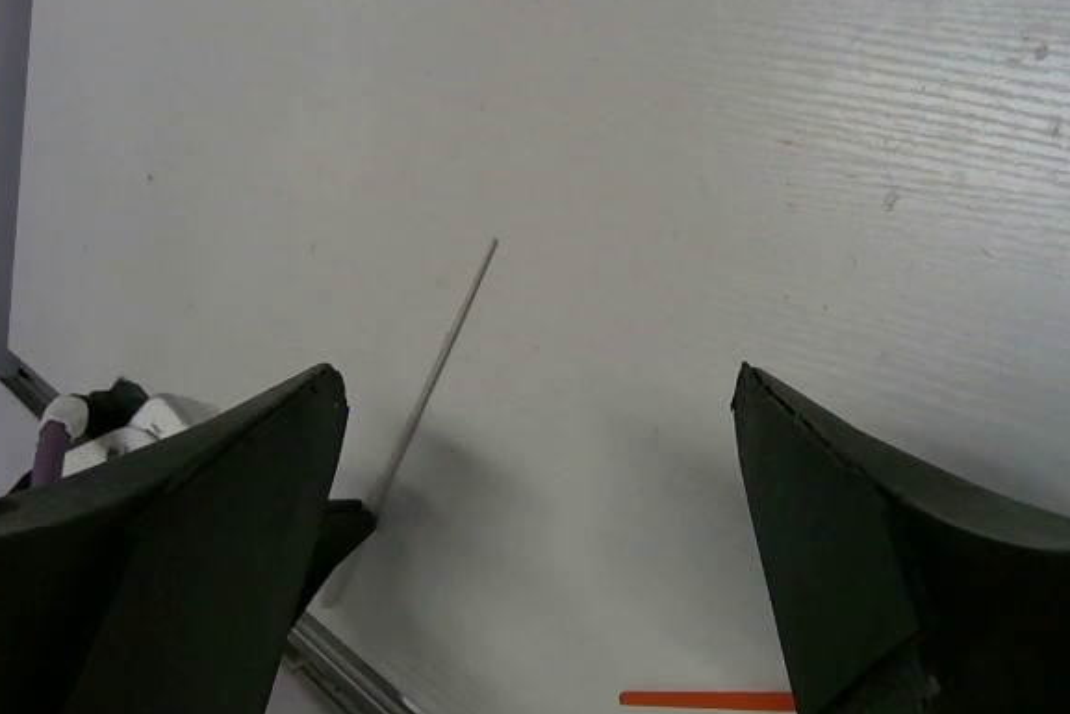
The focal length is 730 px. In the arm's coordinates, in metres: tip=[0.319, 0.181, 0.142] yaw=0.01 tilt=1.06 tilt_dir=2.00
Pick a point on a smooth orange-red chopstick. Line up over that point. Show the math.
Smooth orange-red chopstick: at (751, 701)
Spot straight below the gripper: (768, 357)
Offset right in the picture ≈ -0.008 m
Offset up in the picture ≈ -0.124 m
Picture right, in the arm's axes = (cos(yaw), sin(yaw)) = (cos(0.01), sin(0.01)) = (1.000, 0.010)
Picture up, in the arm's axes = (-sin(yaw), cos(yaw)) = (-0.010, 1.000)
Move = offset right · picture right + offset up · picture up = -0.008 · (1.000, 0.010) + (-0.124) · (-0.010, 1.000) = (-0.007, -0.124) m
Target = tip + move = (0.319, 0.181) + (-0.007, -0.124) = (0.312, 0.057) m
Distance to move = √((-0.007)² + (-0.124)²) = 0.124 m
Lined up before moving (within 0.02 m)? 0.124 ≥ 0.02, so no
